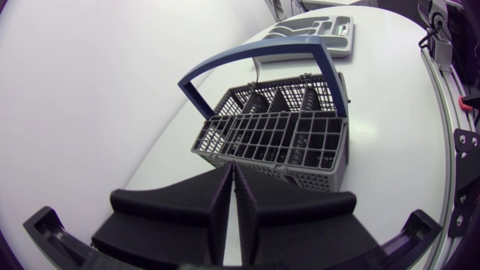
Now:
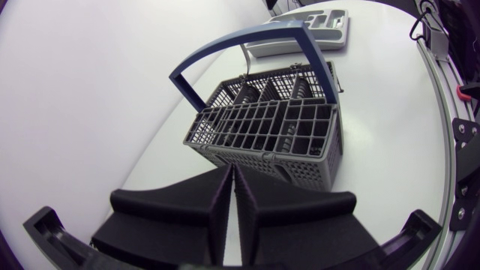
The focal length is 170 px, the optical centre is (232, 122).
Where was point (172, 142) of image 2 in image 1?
[176, 147]
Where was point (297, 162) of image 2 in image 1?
[308, 174]
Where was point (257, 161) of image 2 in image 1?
[267, 171]
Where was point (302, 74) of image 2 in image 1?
[311, 84]
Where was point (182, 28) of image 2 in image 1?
[187, 30]
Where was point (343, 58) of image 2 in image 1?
[349, 66]
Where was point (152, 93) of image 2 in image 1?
[156, 95]
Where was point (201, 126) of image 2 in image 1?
[209, 134]
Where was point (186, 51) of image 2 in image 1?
[190, 54]
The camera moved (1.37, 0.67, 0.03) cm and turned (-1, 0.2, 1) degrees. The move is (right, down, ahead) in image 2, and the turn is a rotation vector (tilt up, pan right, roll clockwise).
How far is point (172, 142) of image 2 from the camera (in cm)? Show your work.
In image 1: (176, 147)
Lens distortion: small
Corrected for the turn = (176, 147) rotated by (1, -0.2, -1) degrees = (176, 145)
Shift in x = 176 - 172 = 4 px, too small to triangulate
Depth by eye ≈ 54.5 cm
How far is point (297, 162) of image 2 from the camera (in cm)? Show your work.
In image 1: (308, 174)
Lens distortion: too large to triangulate
Depth by eye ≈ 15.6 cm
